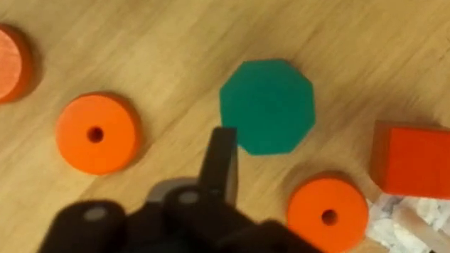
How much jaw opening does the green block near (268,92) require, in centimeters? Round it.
4 cm or so.
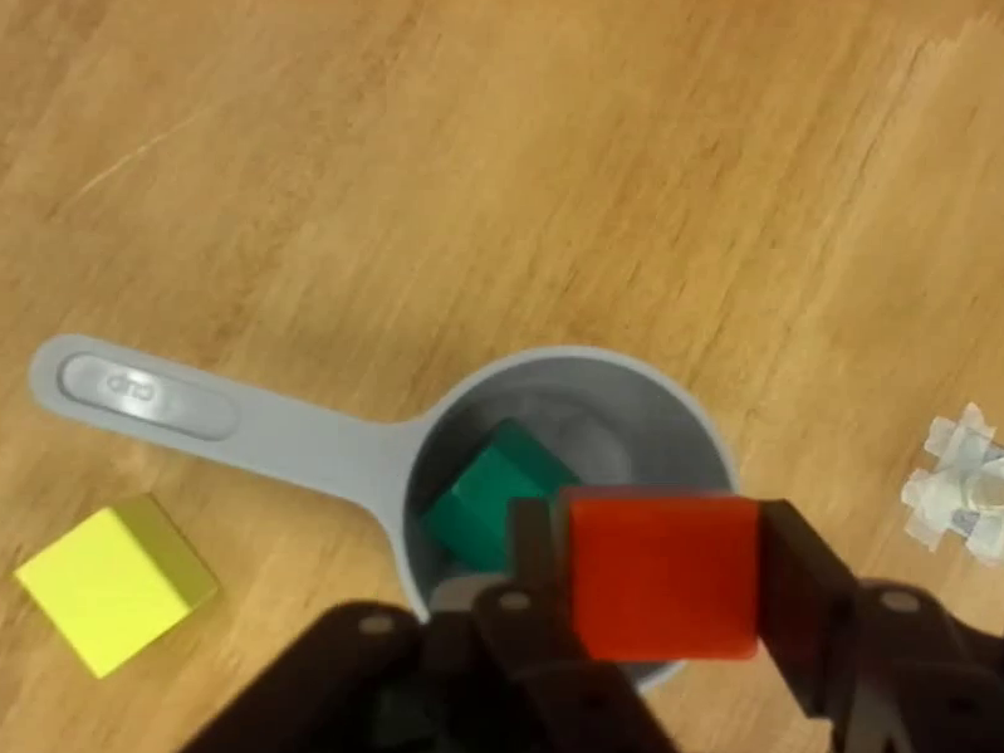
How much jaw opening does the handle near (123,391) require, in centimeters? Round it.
2 cm or so.
